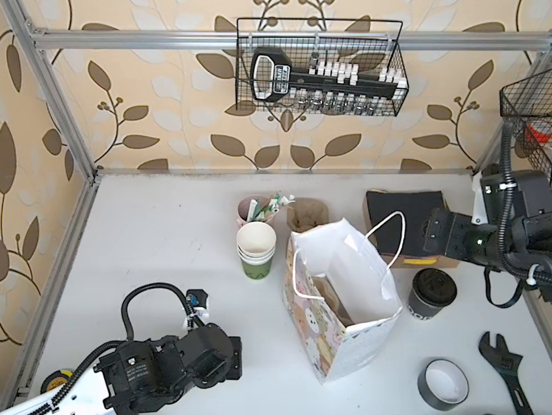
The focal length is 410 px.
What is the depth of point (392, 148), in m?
1.206
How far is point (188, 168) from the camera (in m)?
1.257
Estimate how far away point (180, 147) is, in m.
1.196
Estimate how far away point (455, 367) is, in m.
0.822
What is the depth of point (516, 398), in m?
0.821
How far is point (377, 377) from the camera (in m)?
0.854
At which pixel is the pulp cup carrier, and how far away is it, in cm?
(327, 292), 91.8 cm
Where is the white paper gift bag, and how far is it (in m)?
(342, 304), 0.900 m
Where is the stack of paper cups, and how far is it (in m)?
(255, 243), 0.967 m
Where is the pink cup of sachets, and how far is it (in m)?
(250, 208), 0.900 m
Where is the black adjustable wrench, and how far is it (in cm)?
(507, 362), 85.7 cm
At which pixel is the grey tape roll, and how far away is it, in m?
(433, 402), 0.823 m
